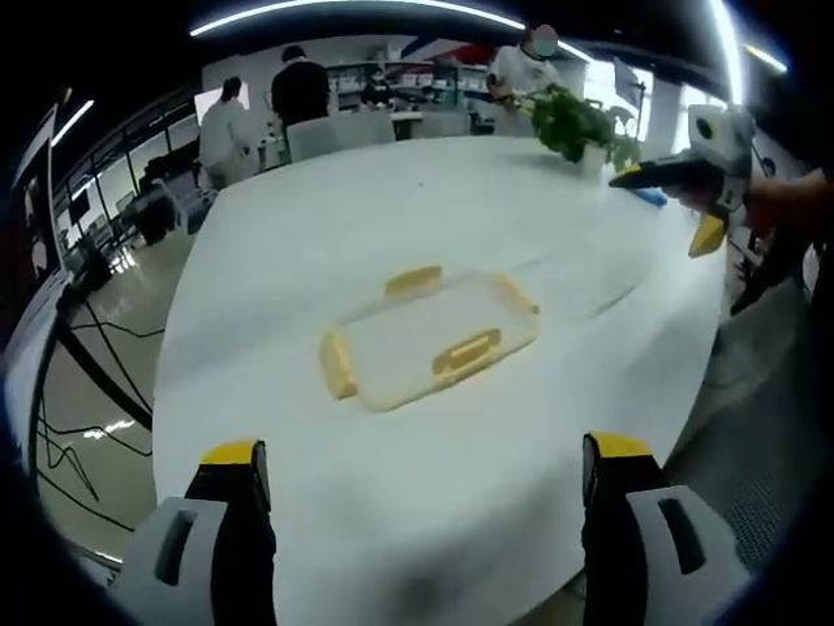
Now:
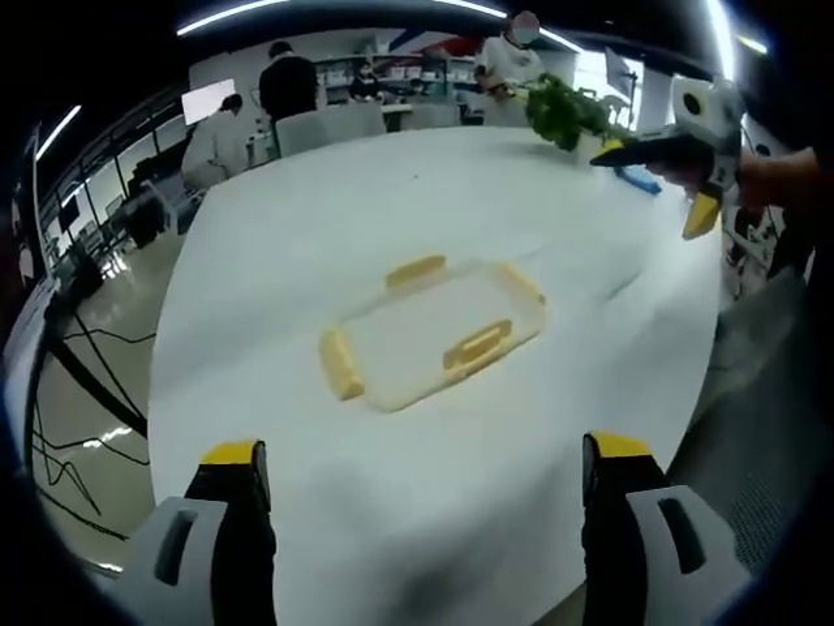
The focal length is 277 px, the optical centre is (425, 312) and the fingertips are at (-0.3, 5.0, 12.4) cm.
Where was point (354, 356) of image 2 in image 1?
[350, 358]
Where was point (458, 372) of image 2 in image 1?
[447, 377]
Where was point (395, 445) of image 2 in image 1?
[385, 443]
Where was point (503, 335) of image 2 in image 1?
[492, 344]
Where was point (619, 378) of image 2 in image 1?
[612, 388]
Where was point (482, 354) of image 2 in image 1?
[472, 360]
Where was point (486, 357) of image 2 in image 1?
[476, 364]
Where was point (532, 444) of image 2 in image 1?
[521, 448]
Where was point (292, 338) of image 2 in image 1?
[294, 340]
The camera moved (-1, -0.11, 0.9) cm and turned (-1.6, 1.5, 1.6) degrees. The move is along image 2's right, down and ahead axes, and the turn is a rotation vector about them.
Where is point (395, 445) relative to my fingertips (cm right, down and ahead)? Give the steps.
Match in image 1: (385, 443)
Lens distortion: too large to triangulate
Depth by eye ≈ 16.8 cm
Right of the camera ≈ -2.0 cm
Down from the camera ≈ 8.8 cm
Offset = (right, down, depth) - fingertips = (-2.0, 8.8, 16.8) - (-0.3, 5.0, 12.4) = (-1.7, 3.8, 4.4) cm
If I closed now, would that point be between the fingertips? no
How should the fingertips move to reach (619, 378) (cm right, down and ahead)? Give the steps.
Match in image 1: (612, 388)
Lens distortion: too large to triangulate
Depth by eye ≈ 19.3 cm
Right of the camera ≈ 17.0 cm
Down from the camera ≈ 5.8 cm
Offset = (right, down, depth) - fingertips = (17.0, 5.8, 19.3) - (-0.3, 5.0, 12.4) = (17.3, 0.8, 6.9) cm
If I closed now, would that point be between the fingertips? no
